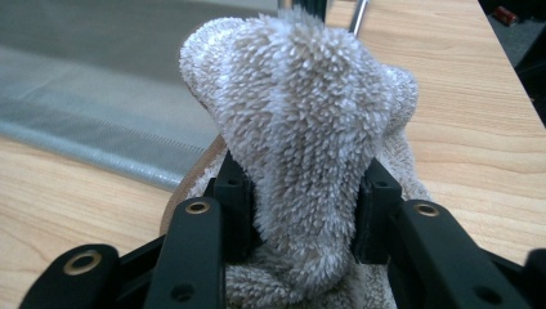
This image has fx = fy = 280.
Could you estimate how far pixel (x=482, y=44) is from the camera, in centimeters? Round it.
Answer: About 23 centimeters from the camera.
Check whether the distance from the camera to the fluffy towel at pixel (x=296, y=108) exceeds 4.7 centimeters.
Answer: Yep
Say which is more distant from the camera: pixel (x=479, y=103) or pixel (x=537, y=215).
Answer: It would be pixel (x=479, y=103).
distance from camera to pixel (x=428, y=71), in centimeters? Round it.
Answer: It's roughly 20 centimeters from the lens.
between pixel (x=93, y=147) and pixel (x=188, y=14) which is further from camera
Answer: That's pixel (x=188, y=14).
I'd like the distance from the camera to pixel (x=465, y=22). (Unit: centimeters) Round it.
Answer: Around 25 centimeters.
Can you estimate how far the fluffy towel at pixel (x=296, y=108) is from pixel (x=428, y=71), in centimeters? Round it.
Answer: 18 centimeters or so.
